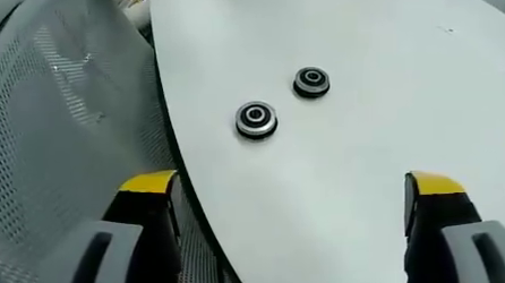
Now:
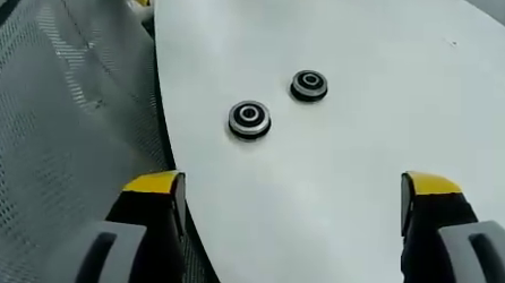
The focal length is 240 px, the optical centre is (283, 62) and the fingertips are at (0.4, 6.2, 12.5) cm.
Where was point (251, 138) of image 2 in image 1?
[258, 138]
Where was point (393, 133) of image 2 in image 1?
[395, 125]
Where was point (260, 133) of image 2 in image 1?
[267, 132]
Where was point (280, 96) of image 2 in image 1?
[284, 94]
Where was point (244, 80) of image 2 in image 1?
[246, 81]
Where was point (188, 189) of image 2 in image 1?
[200, 194]
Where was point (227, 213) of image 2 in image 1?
[241, 214]
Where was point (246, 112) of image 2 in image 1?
[252, 113]
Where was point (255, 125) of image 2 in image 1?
[262, 125]
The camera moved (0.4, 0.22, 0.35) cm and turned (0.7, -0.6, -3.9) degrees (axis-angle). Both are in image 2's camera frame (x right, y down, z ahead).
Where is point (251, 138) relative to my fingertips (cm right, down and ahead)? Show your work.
Match in image 1: (258, 138)
Lens distortion: small
Without the rotation = (258, 138) rotated by (-0.7, 0.6, 3.9) degrees = (255, 139)
Shift in x = 255 - 251 = 4 px, too small to triangulate
Depth by eye ≈ 22.7 cm
Right of the camera ≈ -3.2 cm
Down from the camera ≈ 7.5 cm
From the fingertips = (right, down, depth) - fingertips = (-3.2, 7.5, 22.7) - (0.4, 6.2, 12.5) = (-3.6, 1.3, 10.2) cm
Between the fingers? no
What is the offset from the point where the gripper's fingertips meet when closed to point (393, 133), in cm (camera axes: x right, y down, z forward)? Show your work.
Match in image 1: (395, 125)
Lens distortion: too large to triangulate
Depth by eye ≈ 25.2 cm
Right of the camera ≈ 12.8 cm
Down from the camera ≈ 8.3 cm
From the fingertips = (right, down, depth) - fingertips = (12.8, 8.3, 25.2) - (0.4, 6.2, 12.5) = (12.4, 2.1, 12.7) cm
Between the fingers? no
